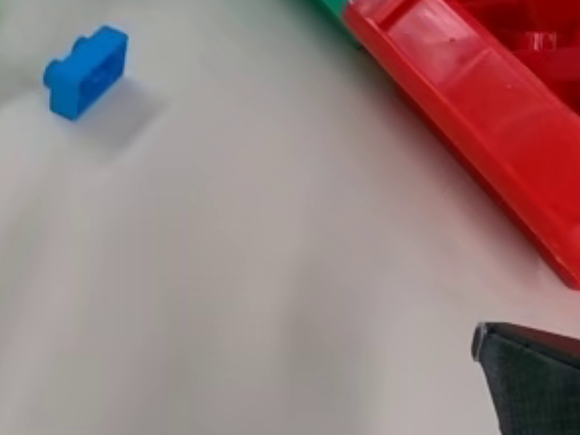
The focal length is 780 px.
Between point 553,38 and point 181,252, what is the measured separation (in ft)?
0.434

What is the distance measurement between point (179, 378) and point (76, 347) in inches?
1.00

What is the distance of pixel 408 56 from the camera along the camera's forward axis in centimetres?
25.3

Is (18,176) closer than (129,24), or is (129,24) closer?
(18,176)

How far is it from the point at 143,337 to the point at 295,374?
0.124ft

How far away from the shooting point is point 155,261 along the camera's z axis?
203mm

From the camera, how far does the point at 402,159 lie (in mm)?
260

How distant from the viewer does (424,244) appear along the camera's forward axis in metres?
0.233

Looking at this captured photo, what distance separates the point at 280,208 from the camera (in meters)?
0.230

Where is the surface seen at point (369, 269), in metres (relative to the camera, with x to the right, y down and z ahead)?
(0.021, 0.015, 0.220)

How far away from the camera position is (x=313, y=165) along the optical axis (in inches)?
9.69

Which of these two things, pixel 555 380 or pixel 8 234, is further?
pixel 8 234

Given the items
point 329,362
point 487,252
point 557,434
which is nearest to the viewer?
point 557,434

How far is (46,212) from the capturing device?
0.672ft

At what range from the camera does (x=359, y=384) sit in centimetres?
19.1

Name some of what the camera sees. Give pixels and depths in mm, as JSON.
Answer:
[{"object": "blue block", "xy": [84, 68], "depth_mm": 231}]

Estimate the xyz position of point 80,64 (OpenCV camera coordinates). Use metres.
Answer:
(-0.062, -0.046, 0.232)

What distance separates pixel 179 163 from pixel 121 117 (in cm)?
2.5
